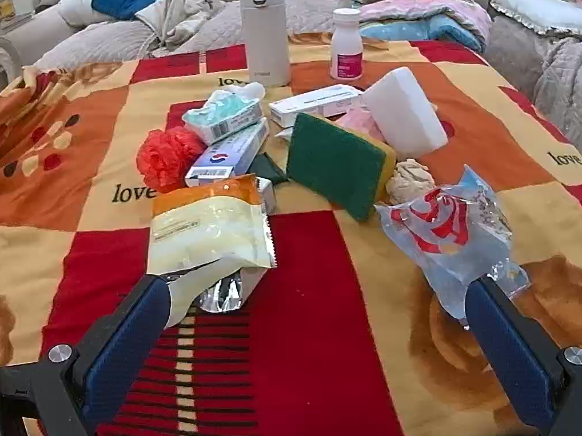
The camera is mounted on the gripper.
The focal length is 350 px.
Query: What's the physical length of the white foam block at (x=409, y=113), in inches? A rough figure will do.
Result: About 3 inches.
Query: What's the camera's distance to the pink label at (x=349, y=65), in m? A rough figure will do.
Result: Approximately 0.51 meters.
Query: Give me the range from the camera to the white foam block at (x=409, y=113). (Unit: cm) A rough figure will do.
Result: Depth: 33 centimeters.
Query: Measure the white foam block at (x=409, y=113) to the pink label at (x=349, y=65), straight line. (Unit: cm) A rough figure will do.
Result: About 21 centimeters, straight-line.
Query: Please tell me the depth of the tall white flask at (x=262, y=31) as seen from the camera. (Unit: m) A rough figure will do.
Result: 0.45 meters.
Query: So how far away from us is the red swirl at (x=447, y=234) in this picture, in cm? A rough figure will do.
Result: That's 23 centimeters.
